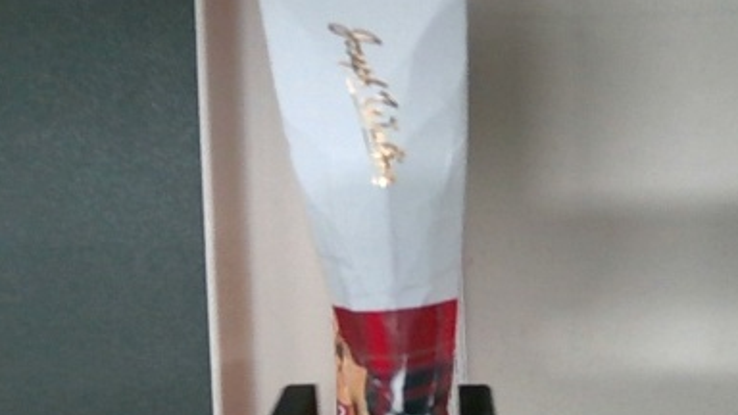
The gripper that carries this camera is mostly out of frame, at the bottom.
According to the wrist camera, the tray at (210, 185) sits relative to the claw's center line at 1.6 in up.
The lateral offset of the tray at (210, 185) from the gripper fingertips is 2.0 in to the left.
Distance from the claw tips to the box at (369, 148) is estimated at 2.7 in.
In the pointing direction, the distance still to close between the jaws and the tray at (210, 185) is 2.2 in.
